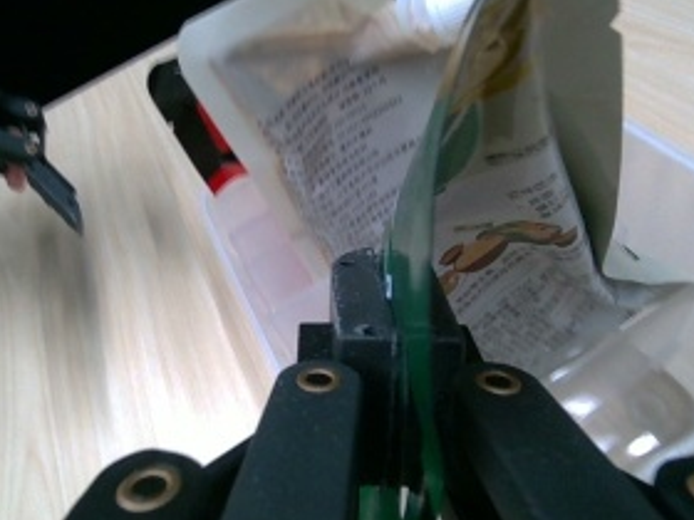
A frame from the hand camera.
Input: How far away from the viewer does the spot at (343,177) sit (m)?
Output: approximately 0.186 meters
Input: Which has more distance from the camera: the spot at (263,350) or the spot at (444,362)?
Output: the spot at (263,350)
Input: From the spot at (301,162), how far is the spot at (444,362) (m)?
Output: approximately 0.113 meters
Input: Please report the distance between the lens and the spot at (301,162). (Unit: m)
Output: approximately 0.175 meters
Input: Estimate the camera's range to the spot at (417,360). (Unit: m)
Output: approximately 0.075 meters
